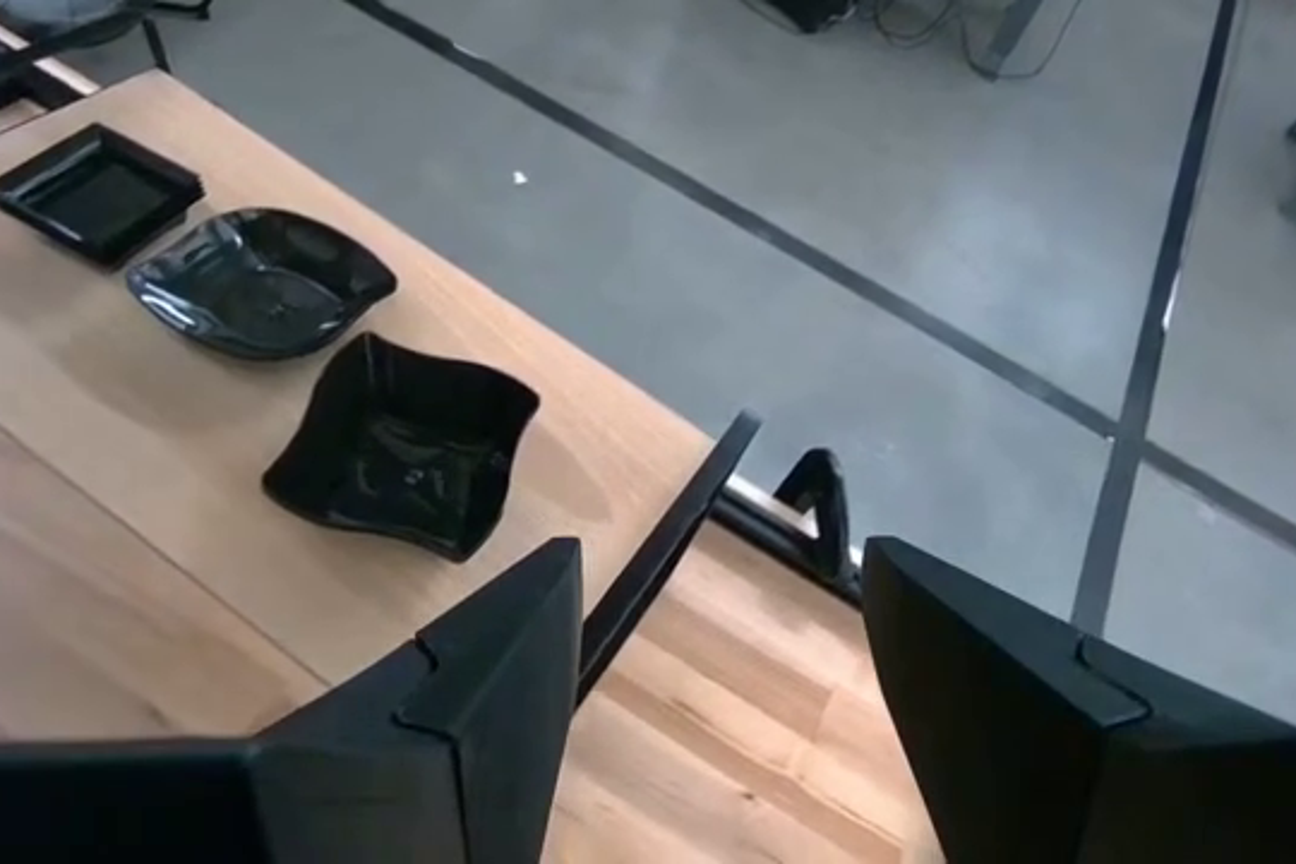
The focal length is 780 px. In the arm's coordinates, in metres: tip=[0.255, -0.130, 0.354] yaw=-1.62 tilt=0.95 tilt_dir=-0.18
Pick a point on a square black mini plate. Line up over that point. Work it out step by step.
Square black mini plate: at (99, 190)
Where the gripper would land: (556, 842)
Error right in the image ≈ -0.250 m
Error up in the image ≈ 0.253 m
Image right, in the arm's axes = (cos(yaw), sin(yaw)) = (cos(-1.62), sin(-1.62)) = (-0.049, -0.999)
Image up, in the arm's axes = (-sin(yaw), cos(yaw)) = (0.999, -0.049)
Move = error right · image right + error up · image up = -0.250 · (-0.049, -0.999) + 0.253 · (0.999, -0.049) = (0.265, 0.237) m
New position = tip + move = (0.255, -0.130) + (0.265, 0.237) = (0.520, 0.107) m
Distance to move = √(0.265² + 0.237²) = 0.356 m
Lined up already (within 0.02 m)? 0.356 ≥ 0.02, so no
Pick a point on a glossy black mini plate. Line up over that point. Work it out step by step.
Glossy black mini plate: at (392, 469)
Where the gripper would land: (556, 842)
Error right in the image ≈ -0.092 m
Error up in the image ≈ 0.128 m
Image right, in the arm's axes = (cos(yaw), sin(yaw)) = (cos(-1.62), sin(-1.62)) = (-0.049, -0.999)
Image up, in the arm's axes = (-sin(yaw), cos(yaw)) = (0.999, -0.049)
Move = error right · image right + error up · image up = -0.092 · (-0.049, -0.999) + 0.128 · (0.999, -0.049) = (0.132, 0.086) m
New position = tip + move = (0.255, -0.130) + (0.132, 0.086) = (0.387, -0.044) m
Distance to move = √(0.132² + 0.086²) = 0.158 m
Lined up already (within 0.02 m)? 0.158 ≥ 0.02, so no
